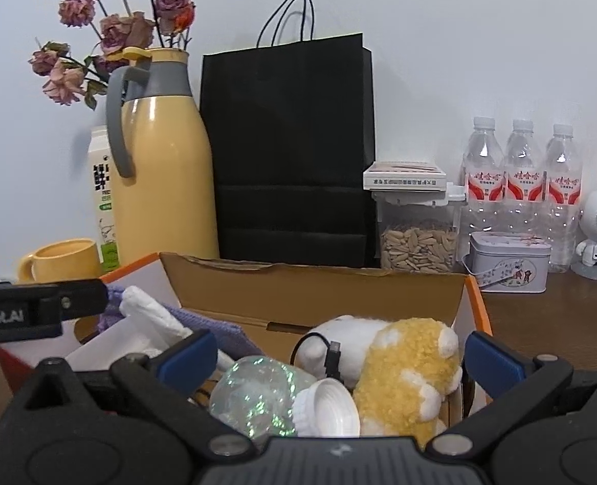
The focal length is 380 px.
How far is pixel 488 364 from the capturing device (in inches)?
4.11

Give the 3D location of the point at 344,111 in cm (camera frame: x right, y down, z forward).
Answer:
(5.5, -16.2, 45.1)

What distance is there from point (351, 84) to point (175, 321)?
348 mm

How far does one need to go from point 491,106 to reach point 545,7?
0.203m

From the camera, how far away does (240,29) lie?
1.900 feet

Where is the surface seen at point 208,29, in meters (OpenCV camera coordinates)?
(-0.172, -0.380, 0.595)

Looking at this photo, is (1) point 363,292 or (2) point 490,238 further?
(2) point 490,238

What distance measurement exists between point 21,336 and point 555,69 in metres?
0.669

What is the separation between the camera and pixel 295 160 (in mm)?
495

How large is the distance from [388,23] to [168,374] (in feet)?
1.903

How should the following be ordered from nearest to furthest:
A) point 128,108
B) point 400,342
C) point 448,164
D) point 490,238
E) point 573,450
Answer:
point 573,450 < point 400,342 < point 128,108 < point 490,238 < point 448,164

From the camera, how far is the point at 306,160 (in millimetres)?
488

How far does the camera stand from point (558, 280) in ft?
1.461

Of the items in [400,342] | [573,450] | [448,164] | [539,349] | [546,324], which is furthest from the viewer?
[448,164]

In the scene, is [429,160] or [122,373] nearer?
[122,373]

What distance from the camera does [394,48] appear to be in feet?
1.689

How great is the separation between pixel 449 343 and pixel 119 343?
0.215 metres

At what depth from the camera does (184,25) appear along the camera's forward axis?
0.386 metres

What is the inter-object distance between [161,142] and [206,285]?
0.555 ft

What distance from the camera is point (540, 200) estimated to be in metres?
0.455

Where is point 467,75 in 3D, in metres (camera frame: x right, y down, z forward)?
(0.248, -0.253, 0.491)

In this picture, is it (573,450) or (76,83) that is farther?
(76,83)

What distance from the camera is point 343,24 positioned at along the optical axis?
1.733 ft
